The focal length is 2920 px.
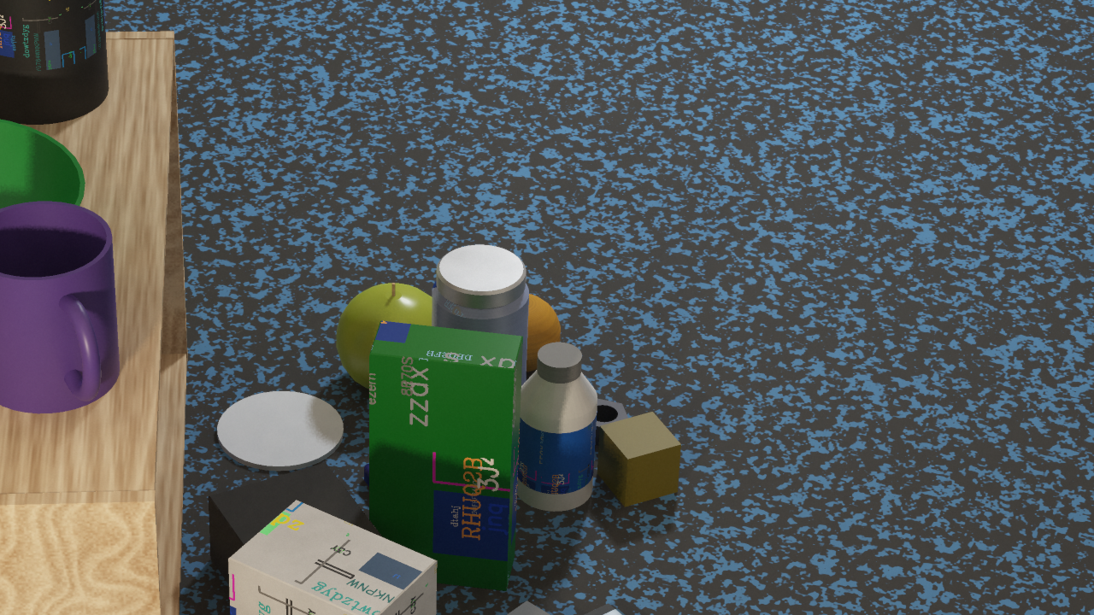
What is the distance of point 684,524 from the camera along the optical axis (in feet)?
6.56

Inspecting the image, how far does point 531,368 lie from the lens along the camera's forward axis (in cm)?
212.2

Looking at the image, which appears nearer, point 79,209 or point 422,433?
point 79,209

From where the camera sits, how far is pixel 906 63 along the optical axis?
2.54 m

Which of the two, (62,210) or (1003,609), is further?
(1003,609)

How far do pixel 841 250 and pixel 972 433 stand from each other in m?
0.25

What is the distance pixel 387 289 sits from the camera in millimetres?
2088

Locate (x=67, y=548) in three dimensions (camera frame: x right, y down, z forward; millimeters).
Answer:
(-259, 130, 1576)

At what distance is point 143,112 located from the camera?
1.90 metres

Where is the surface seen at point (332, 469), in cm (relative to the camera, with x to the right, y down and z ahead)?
(-15.0, 11.3, 203.6)

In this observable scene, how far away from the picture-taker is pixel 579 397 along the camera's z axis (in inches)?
77.38

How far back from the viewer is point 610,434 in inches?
79.19

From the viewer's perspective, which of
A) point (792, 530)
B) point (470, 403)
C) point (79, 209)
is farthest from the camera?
point (792, 530)

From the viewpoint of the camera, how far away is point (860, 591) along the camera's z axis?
1946 millimetres

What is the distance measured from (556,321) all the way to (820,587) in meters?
0.30

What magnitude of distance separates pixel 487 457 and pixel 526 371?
189 millimetres

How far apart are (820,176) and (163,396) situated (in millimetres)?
604

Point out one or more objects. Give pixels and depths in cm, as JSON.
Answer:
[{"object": "box", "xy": [446, 448], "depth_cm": 187.2}, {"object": "bottle", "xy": [556, 431], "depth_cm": 196.7}]
